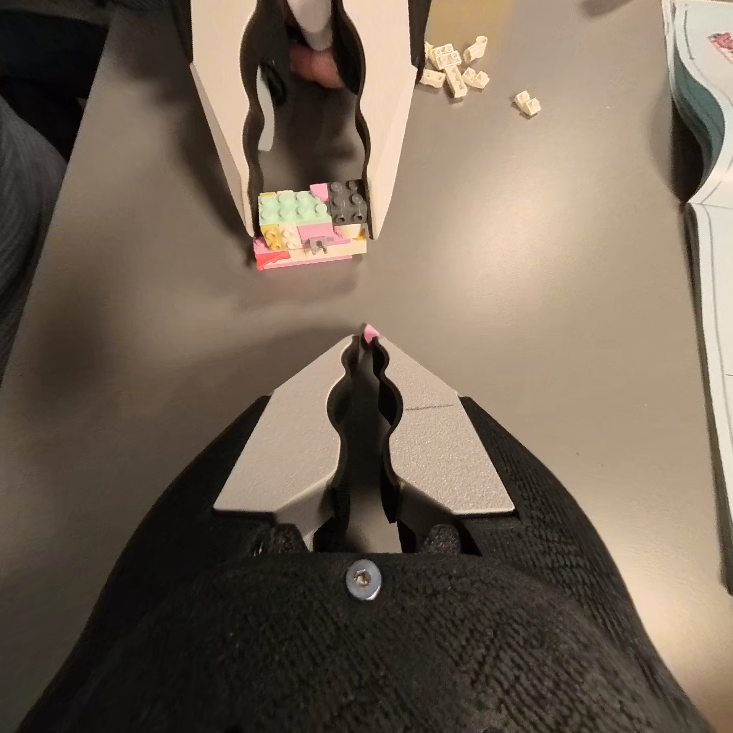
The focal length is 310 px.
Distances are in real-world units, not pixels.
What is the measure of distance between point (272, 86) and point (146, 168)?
95 mm

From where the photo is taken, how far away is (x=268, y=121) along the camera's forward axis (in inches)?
6.63

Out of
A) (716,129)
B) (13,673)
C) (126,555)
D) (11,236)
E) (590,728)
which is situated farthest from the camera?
(11,236)

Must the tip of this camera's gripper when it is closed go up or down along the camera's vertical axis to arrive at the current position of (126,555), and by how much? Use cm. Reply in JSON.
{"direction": "down", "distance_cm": 4.9}

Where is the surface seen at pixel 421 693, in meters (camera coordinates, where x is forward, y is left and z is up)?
(0.039, -0.007, -0.042)

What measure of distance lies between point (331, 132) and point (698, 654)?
30.9 centimetres

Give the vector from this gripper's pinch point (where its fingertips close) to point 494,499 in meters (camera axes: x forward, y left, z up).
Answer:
(-0.087, -0.028, -0.042)

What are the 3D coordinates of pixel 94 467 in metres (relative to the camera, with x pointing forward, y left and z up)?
(0.140, 0.124, -0.046)

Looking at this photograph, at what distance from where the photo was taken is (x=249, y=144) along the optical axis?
132 millimetres

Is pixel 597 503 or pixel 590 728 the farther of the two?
pixel 597 503

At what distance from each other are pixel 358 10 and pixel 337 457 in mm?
160

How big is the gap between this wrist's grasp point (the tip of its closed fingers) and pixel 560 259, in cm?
11.6

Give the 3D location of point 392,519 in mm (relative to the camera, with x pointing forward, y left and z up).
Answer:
(126, -11, -63)

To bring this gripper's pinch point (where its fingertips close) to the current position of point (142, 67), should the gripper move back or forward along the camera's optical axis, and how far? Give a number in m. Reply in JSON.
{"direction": "forward", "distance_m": 0.057}

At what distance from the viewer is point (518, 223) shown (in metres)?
0.17

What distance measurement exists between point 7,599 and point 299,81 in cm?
31.3

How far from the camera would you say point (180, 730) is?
0.121 feet

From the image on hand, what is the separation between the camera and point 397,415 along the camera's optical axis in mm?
93

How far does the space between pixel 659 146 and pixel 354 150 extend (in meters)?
0.19

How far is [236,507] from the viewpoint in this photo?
0.07 meters

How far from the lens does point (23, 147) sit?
0.753ft

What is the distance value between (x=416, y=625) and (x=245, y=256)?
17.6cm

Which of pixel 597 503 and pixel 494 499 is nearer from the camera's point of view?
pixel 494 499

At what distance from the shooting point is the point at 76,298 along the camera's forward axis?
0.16 meters

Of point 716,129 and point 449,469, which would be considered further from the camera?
point 716,129

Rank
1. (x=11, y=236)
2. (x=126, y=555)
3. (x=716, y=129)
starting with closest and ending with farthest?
1. (x=126, y=555)
2. (x=716, y=129)
3. (x=11, y=236)

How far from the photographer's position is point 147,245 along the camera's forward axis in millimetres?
172
